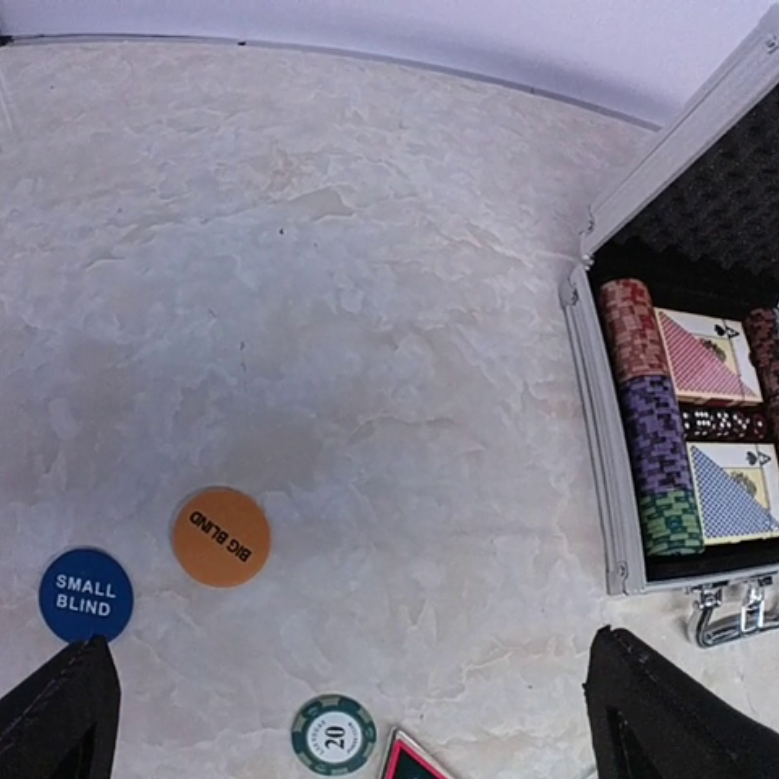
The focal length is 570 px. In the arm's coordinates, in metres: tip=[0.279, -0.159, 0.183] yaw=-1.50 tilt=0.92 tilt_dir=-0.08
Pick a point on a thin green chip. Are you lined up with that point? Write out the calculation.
Thin green chip: pixel (331, 731)
Going straight down, the gripper lands at: (280, 658)
Offset right in the picture ≈ 0.024 m
Offset up in the picture ≈ -0.037 m
Picture right, in the arm's axes = (cos(yaw), sin(yaw)) = (cos(-1.50), sin(-1.50)) = (0.071, -0.997)
Picture up, in the arm's axes = (-sin(yaw), cos(yaw)) = (0.997, 0.071)
Move = offset right · picture right + offset up · picture up = 0.024 · (0.071, -0.997) + (-0.037) · (0.997, 0.071) = (-0.035, -0.027) m
Goal = tip + move = (0.279, -0.159) + (-0.035, -0.027) = (0.244, -0.186) m
Distance to move = √((-0.035)² + (-0.027)²) = 0.044 m
Lined up (within 0.02 m)? 0.044 ≥ 0.02, so no
